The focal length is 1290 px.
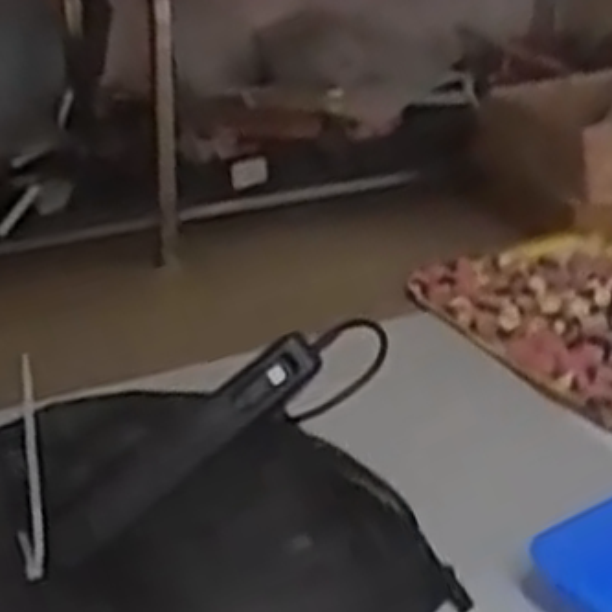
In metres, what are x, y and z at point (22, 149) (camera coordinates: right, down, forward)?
(-0.529, -0.296, 2.495)

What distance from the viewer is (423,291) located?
934 mm

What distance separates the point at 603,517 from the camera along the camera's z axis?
0.672m

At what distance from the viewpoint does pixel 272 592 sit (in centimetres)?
59.7

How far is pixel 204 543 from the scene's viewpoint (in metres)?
0.605

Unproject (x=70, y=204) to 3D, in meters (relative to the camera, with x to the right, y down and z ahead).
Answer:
(-0.451, -0.197, 2.556)

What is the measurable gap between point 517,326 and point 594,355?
65mm

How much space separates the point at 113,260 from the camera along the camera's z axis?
2.644 m

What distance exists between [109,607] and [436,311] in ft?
1.301

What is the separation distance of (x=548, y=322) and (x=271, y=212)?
73.99 inches

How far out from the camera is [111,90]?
9.314 ft

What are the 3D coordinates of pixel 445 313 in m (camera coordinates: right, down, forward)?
(0.099, 0.005, 0.917)

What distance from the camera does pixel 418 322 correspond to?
35.80 inches

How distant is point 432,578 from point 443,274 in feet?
1.115

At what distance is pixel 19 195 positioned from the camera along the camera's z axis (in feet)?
8.182

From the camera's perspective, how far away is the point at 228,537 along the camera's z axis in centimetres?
60.7

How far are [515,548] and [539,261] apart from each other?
35.3 cm

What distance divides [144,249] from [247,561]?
6.822 ft
